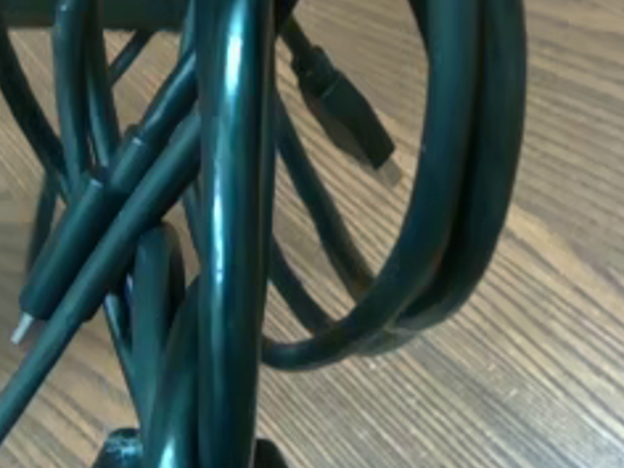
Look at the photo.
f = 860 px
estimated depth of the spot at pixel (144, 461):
7.8 cm
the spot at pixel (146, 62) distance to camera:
49.3 cm
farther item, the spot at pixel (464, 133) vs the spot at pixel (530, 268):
the spot at pixel (530, 268)
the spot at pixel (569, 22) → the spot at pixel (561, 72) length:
3.4 cm
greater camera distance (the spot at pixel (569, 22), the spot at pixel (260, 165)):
the spot at pixel (569, 22)
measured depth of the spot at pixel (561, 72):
42.7 cm
